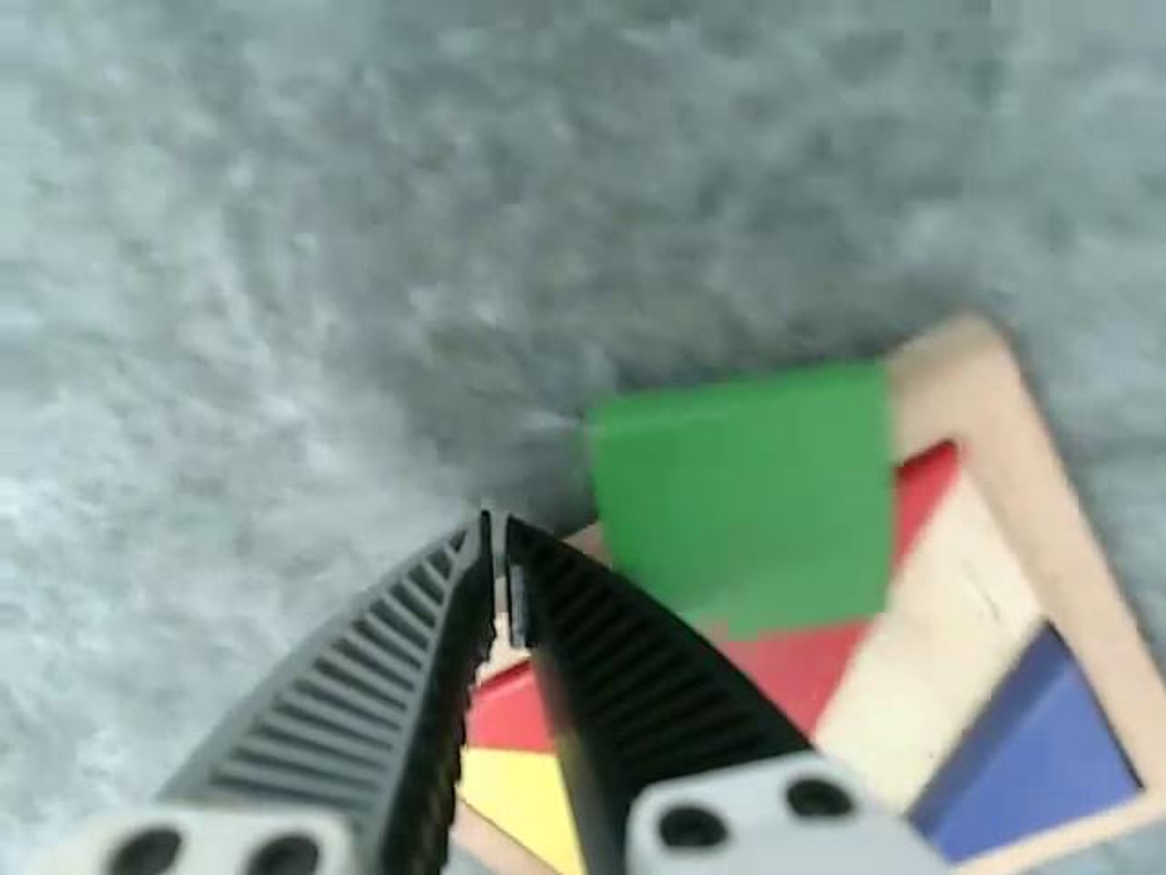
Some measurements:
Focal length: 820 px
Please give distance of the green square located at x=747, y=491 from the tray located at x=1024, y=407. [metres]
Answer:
0.039
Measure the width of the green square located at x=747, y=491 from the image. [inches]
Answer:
1.5
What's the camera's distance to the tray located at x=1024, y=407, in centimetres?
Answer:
11.1
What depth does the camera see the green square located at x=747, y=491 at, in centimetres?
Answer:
11.0
